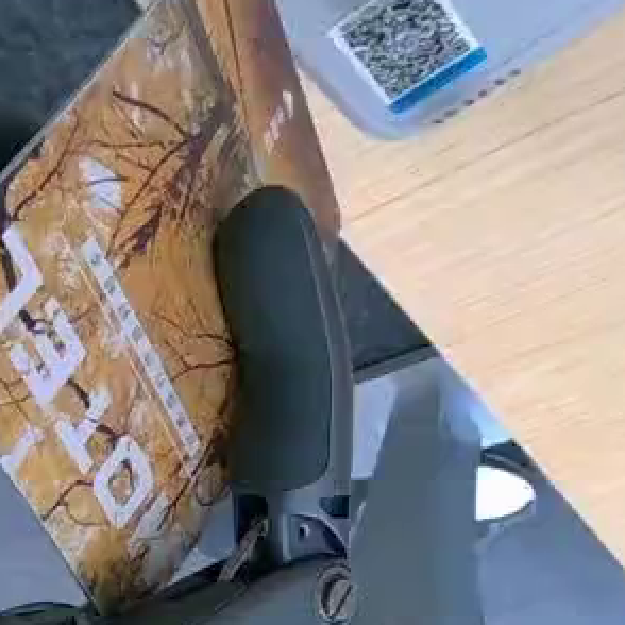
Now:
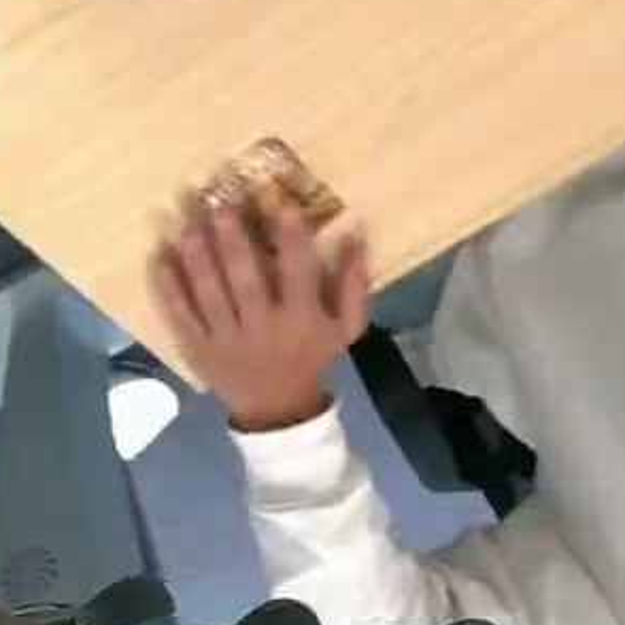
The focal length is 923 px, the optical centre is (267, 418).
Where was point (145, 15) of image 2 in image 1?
out of view
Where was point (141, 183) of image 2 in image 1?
out of view
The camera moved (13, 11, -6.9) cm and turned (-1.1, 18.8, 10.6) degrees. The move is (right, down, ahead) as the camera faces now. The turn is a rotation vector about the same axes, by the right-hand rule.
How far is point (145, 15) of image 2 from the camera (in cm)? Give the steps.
Match in image 1: out of view, so can't triangulate
Depth by eye ≈ 40.2 cm
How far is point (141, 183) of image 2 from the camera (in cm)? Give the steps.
Match in image 1: out of view, so can't triangulate
Depth by eye ≈ 47.8 cm
